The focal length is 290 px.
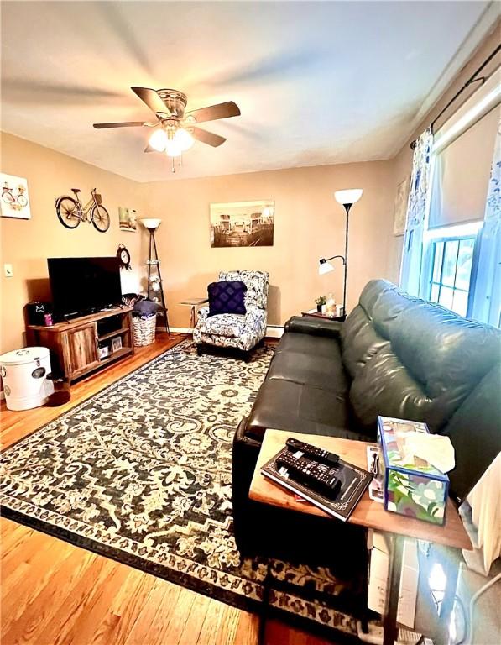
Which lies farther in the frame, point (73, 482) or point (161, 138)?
point (161, 138)

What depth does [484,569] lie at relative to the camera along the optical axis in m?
0.74

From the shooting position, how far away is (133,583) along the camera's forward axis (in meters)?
1.19

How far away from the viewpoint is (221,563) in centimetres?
126

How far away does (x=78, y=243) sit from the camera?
3.50 m

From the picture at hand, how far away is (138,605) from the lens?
43.8 inches

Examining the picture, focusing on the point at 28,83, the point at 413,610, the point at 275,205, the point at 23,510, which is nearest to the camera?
the point at 413,610

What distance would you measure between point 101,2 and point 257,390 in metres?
2.67

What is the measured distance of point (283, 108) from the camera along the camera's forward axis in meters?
2.31

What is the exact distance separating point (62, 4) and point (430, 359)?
222cm

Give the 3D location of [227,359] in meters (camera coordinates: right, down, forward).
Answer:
(-0.29, 0.46, 3.62)

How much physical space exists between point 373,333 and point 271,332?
2584mm

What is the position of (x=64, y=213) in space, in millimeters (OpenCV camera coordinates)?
(-2094, -1221, 3283)

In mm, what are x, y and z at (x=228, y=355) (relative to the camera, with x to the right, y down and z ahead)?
(-278, 422, 3721)

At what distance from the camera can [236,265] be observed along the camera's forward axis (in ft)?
14.6

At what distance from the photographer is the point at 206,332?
3.65m

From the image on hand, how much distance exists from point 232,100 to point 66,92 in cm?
116

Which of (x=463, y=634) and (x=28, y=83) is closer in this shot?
(x=463, y=634)

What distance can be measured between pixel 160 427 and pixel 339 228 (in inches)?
131

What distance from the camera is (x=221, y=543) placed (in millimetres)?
1344

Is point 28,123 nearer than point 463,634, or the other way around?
point 463,634

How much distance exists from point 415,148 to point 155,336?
400 cm

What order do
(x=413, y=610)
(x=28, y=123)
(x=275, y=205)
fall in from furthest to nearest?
(x=275, y=205) > (x=28, y=123) > (x=413, y=610)
